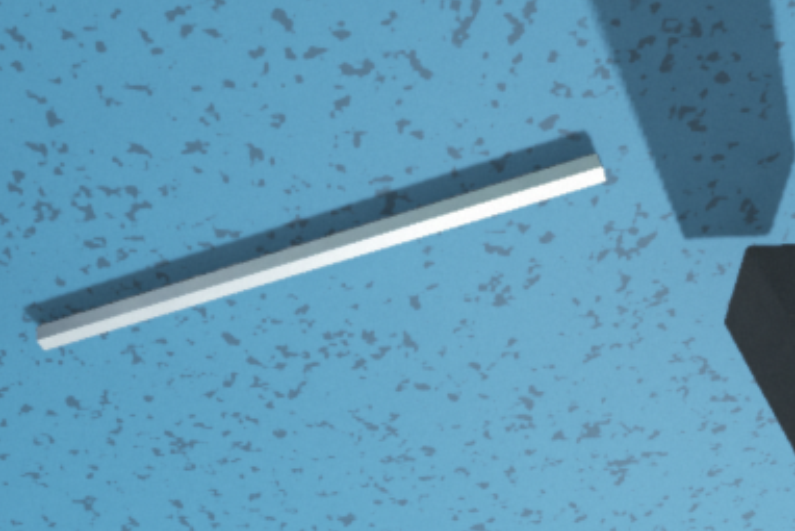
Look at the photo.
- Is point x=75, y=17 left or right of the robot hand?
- It's left for point x=75, y=17.
